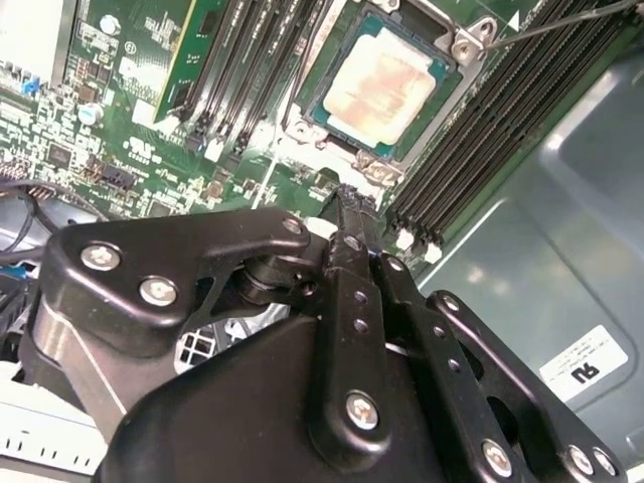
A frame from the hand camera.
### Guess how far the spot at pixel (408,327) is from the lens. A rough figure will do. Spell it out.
ninety-six millimetres

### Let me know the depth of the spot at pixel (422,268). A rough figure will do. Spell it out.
two hundred sixty millimetres

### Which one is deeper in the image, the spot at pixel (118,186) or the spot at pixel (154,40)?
the spot at pixel (118,186)

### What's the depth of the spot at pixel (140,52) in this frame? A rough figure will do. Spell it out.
one hundred eighty-five millimetres

